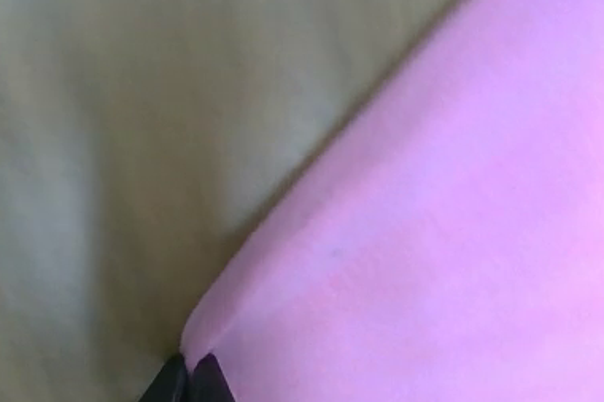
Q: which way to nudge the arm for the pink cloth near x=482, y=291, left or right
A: right
